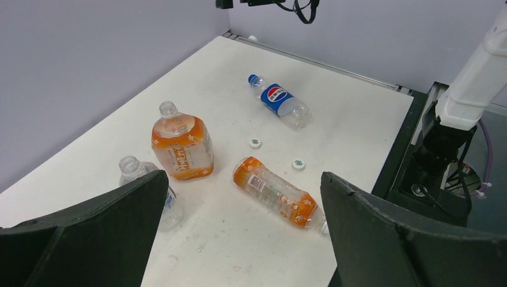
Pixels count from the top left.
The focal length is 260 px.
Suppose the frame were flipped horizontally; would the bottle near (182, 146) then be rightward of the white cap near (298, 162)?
yes

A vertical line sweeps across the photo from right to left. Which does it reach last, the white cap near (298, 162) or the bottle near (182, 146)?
the bottle

